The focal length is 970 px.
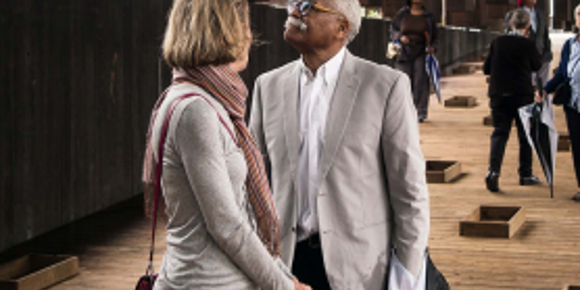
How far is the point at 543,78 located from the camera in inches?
569

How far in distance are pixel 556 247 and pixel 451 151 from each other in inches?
188

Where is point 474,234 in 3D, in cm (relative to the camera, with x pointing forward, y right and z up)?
(767, 147, -71)

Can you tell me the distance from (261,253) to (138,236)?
5.61 meters

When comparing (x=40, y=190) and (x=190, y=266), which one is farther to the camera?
(x=40, y=190)

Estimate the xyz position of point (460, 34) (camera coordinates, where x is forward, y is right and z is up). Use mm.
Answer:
(26652, 4734, 3076)

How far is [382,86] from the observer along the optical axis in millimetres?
3027

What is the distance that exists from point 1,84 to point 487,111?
34.1 feet

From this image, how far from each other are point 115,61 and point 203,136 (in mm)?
5879

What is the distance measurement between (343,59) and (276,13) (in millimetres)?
8998

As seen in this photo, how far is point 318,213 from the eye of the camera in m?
2.94

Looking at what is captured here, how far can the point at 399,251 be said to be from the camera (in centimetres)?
304

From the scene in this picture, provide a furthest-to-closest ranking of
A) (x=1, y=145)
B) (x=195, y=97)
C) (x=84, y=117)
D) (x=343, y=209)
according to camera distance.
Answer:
(x=84, y=117)
(x=1, y=145)
(x=343, y=209)
(x=195, y=97)

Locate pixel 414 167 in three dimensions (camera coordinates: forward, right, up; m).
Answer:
(3.02, 0.39, -0.07)

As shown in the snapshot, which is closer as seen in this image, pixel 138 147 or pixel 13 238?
pixel 13 238

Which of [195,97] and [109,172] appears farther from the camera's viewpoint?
[109,172]

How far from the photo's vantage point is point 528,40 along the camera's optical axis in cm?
943

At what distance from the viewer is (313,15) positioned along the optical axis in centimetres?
301

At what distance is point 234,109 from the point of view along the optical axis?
8.40 feet

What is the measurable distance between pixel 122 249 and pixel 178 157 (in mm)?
5216

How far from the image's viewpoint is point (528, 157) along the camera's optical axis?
990cm

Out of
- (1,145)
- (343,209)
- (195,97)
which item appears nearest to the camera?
(195,97)

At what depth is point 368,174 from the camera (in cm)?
301
